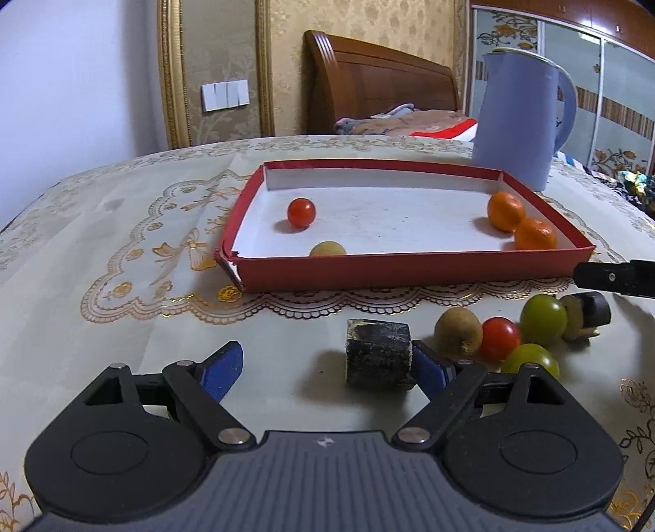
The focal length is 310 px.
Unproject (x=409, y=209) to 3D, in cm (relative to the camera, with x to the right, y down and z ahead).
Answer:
(8.8, -6.5, 30.7)

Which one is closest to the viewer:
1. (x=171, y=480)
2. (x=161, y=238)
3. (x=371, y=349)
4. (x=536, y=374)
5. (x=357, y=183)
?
(x=171, y=480)

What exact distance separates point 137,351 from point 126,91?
0.878m

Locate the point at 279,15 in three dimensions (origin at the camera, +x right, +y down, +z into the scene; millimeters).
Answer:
(-169, -970, 845)

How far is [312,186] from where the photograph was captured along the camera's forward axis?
0.347 metres

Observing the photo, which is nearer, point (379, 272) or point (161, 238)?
point (379, 272)

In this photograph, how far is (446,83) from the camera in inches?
77.22

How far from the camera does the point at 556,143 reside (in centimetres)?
40.7

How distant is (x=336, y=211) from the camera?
30.1 centimetres

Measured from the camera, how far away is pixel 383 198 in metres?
0.329

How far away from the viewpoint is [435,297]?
7.98 inches

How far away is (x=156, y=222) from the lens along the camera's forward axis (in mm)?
297

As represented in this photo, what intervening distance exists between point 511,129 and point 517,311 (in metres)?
0.348

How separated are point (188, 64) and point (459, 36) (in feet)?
8.781

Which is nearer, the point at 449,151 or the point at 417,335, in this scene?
the point at 417,335

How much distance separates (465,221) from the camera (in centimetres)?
29.2

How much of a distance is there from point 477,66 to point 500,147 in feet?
11.351

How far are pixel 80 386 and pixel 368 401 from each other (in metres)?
0.170

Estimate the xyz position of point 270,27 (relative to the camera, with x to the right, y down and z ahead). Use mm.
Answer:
(-188, -849, 801)

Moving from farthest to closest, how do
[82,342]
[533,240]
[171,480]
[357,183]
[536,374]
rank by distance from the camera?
[357,183] → [533,240] → [82,342] → [536,374] → [171,480]

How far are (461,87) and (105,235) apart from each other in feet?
10.497

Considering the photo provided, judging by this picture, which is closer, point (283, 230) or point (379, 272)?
point (379, 272)

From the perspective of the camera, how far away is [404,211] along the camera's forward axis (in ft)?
1.002
